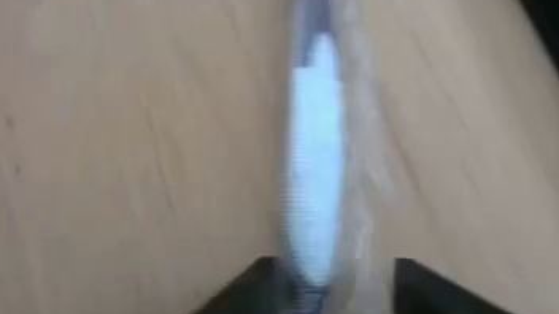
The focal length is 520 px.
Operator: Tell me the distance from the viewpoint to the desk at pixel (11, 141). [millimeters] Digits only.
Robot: 90
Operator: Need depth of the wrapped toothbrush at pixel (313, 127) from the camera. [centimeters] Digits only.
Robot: 10.7
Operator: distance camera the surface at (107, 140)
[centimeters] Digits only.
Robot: 9.5
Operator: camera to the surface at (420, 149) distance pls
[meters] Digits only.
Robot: 0.116
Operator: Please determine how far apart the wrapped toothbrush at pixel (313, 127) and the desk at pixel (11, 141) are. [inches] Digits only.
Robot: 2.2
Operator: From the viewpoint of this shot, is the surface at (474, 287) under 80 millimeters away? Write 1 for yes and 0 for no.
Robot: 0
